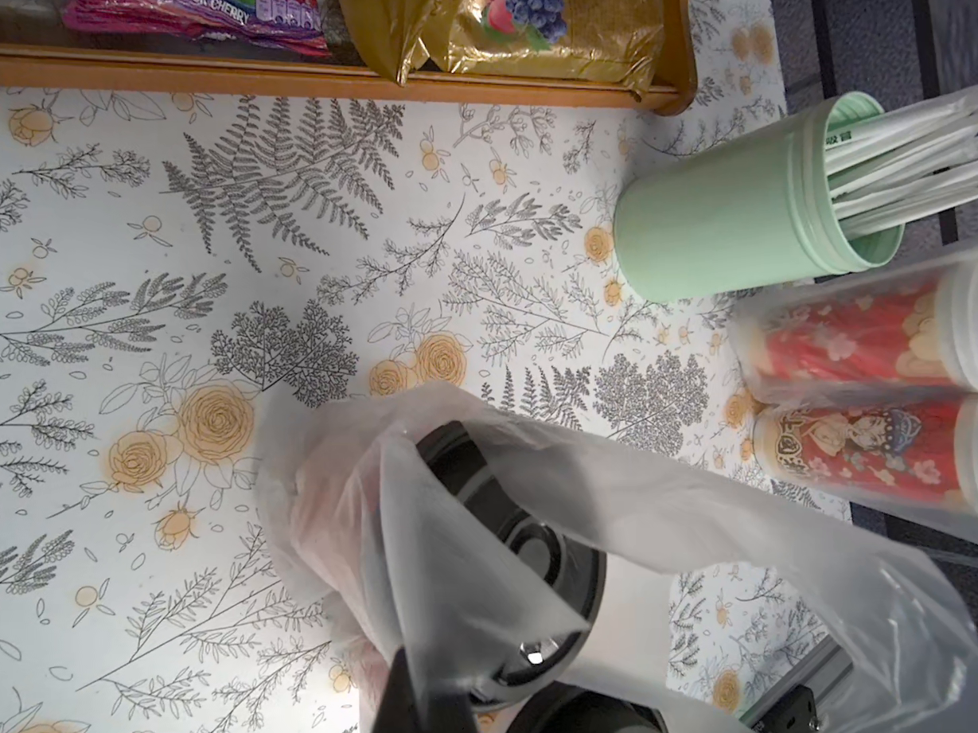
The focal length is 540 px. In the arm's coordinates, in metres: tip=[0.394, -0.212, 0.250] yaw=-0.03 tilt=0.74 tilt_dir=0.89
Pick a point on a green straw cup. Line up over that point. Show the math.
Green straw cup: pixel (728, 223)
Going straight down, the gripper lands at: (213, 504)
Offset right in the picture ~ 0.310 m
Offset up in the picture ~ 0.165 m
Picture right, in the arm's axes = (cos(yaw), sin(yaw)) = (cos(-0.03), sin(-0.03)) = (1.000, -0.030)
Picture up, in the arm's axes = (-sin(yaw), cos(yaw)) = (0.030, 1.000)
Move = offset right * picture right + offset up * picture up = 0.310 * (1.000, -0.030) + 0.165 * (0.030, 1.000) = (0.315, 0.156) m
New position = tip + move = (0.394, -0.212) + (0.315, 0.156) = (0.709, -0.056) m
Length of the move = sqrt(0.315**2 + 0.156**2) = 0.352 m
Lined up before the move (within 0.02 m)? 0.352 >= 0.02, so no
